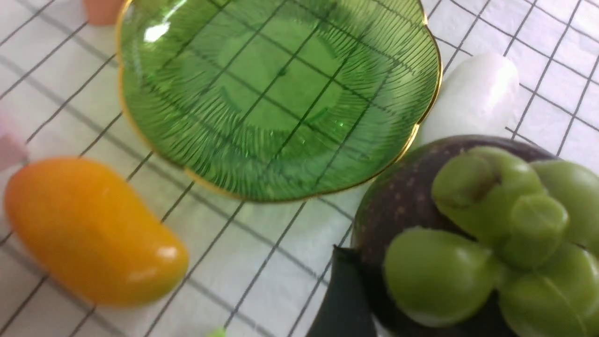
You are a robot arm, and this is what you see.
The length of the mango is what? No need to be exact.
124 mm
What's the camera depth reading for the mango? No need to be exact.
261 mm
